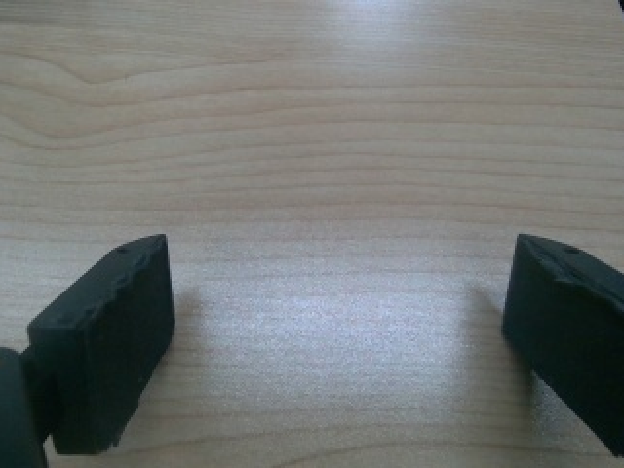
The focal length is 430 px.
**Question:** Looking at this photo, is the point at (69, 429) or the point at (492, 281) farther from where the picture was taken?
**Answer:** The point at (492, 281)

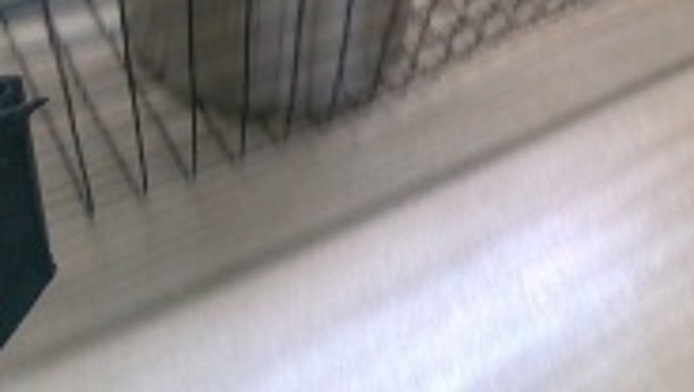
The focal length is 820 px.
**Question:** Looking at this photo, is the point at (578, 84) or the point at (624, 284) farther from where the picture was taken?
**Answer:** The point at (578, 84)

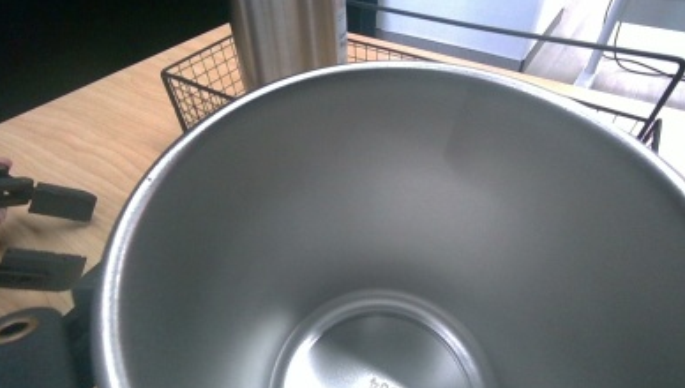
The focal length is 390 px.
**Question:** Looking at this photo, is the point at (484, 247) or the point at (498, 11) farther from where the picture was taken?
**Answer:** The point at (498, 11)

